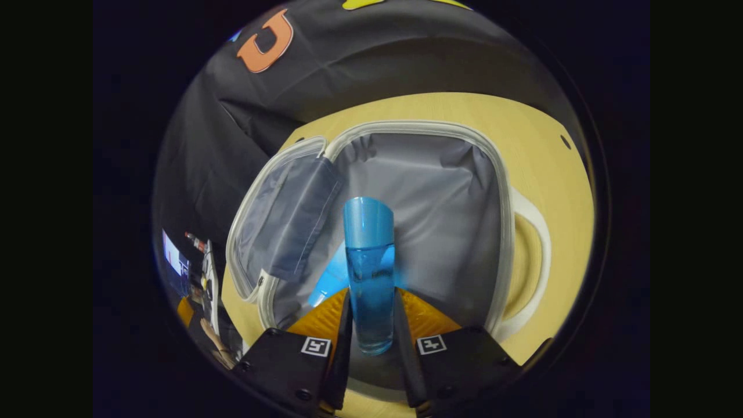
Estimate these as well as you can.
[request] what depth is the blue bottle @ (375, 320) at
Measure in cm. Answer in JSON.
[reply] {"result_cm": 12.6}
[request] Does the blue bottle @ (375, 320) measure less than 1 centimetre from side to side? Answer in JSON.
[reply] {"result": false}
